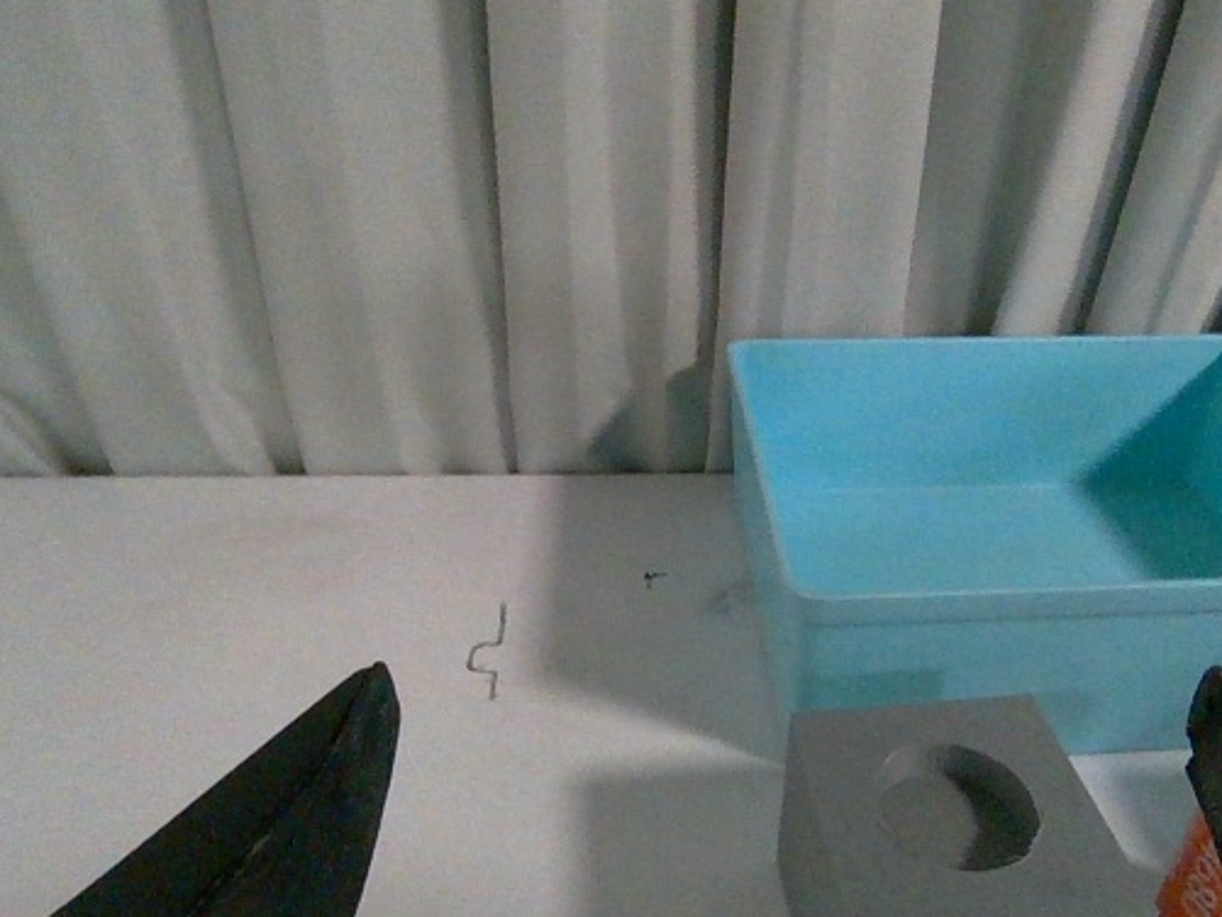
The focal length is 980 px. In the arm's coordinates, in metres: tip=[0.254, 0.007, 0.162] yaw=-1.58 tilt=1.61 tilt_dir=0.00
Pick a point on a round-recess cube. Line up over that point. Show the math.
Round-recess cube: at (954, 884)
Where the gripper would land: below the picture
Offset right in the picture ≈ 0.076 m
Offset up in the picture ≈ 0.116 m
Picture right, in the arm's axes = (cos(yaw), sin(yaw)) = (cos(-1.58), sin(-1.58)) = (-0.009, -1.000)
Picture up, in the arm's axes = (-sin(yaw), cos(yaw)) = (1.000, -0.009)
Move = offset right · picture right + offset up · picture up = 0.076 · (-0.009, -1.000) + 0.116 · (1.000, -0.009) = (0.115, -0.077) m
New position = tip + move = (0.254, 0.007) + (0.115, -0.077) = (0.369, -0.070) m
Length of the move = √(0.115² + (-0.077)²) = 0.138 m
Lined up before moving (within 0.02 m)? 0.138 ≥ 0.02, so no
